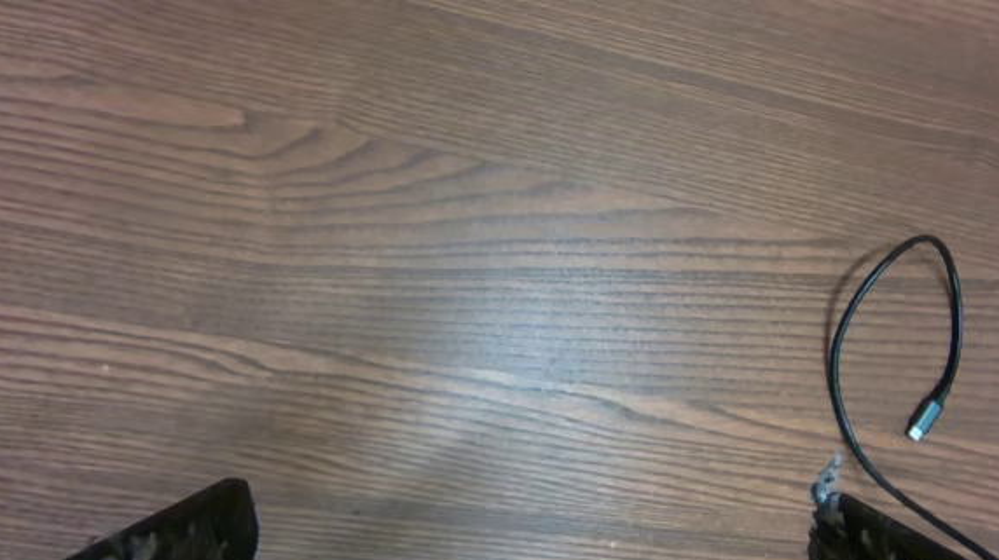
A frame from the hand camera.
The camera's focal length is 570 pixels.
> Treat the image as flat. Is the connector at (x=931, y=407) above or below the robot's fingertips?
above
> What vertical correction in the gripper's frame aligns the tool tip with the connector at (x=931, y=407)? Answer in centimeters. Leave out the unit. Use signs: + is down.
14
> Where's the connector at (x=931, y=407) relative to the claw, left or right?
right
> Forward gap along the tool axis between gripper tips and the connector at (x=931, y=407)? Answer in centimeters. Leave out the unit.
23
